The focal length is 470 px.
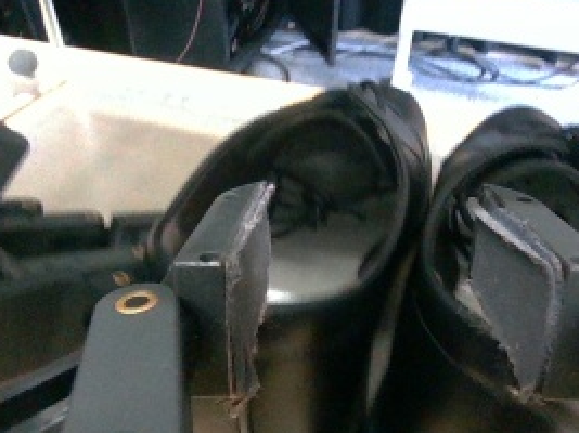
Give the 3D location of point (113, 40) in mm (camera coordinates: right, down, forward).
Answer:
(-621, -630, 1701)

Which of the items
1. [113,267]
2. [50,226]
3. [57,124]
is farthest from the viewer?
[57,124]

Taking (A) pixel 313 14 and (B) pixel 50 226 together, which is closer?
(B) pixel 50 226

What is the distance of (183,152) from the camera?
1.086 ft

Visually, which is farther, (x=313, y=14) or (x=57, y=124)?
(x=313, y=14)

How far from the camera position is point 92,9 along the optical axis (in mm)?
1635

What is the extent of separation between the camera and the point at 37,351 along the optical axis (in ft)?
0.38

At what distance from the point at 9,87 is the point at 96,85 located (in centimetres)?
6.9

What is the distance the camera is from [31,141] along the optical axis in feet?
1.12

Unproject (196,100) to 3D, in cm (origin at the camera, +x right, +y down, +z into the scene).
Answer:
(-7.5, -9.4, 38.6)

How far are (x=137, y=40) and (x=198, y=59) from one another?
0.731 feet

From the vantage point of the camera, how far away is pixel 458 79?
1.74 m

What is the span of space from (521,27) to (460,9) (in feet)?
0.67

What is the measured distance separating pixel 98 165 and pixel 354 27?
197.5 cm

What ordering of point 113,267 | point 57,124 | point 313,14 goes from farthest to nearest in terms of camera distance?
point 313,14, point 57,124, point 113,267

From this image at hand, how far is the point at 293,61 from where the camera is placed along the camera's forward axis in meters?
1.82

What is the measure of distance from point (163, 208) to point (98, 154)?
7.9 cm

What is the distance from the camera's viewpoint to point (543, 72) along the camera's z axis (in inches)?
69.90

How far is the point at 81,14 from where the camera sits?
160.9 centimetres

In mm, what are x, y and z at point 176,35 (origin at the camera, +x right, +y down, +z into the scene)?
(-390, -634, 1656)

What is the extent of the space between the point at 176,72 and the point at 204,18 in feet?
4.26

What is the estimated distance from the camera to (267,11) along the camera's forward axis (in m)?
1.91
